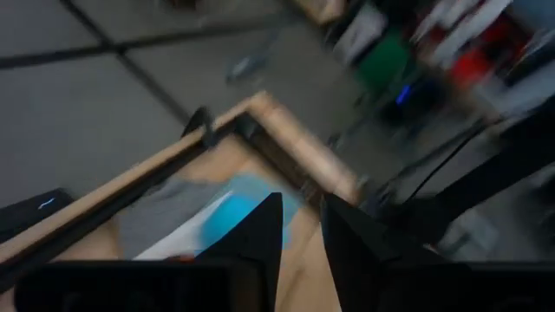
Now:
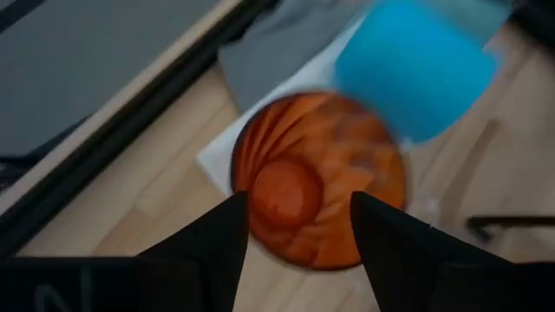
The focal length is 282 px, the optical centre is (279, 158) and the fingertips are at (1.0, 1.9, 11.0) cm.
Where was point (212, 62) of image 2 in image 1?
[105, 221]
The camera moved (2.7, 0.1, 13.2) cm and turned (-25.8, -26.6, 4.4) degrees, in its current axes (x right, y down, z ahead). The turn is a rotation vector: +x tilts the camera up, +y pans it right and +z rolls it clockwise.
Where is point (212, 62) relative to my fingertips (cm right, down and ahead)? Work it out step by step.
In image 1: (105, 221)
Lens distortion: small
Without the rotation = (105, 221) rotated by (25.8, 26.6, -4.4) degrees = (255, 97)
Shift in x = 255 - 212 = 43 px
Pixels from centre = 255 - 279 = -24 px
Depth = (focal length * move right - pixels from centre * move ahead) / shift = (282 * 2.7 - (-24) * 13.2) / 43 = (761.4 - (-316.8)) / 43 = 1078.2 / 43 = 25.1 cm
Right of the camera = (x - centre x) * depth / focal length = (212 - 279) * 25.1 / 282 = -6.0 cm
Down from the camera = (y - centre y) * depth / focal length = (62 - 158) * 25.1 / 282 = -8.5 cm
Offset = (right, down, depth) - fingertips = (-6.0, -8.5, 25.1) - (1.0, 1.9, 11.0) = (-7.0, -10.4, 14.1) cm
Between the fingers? no
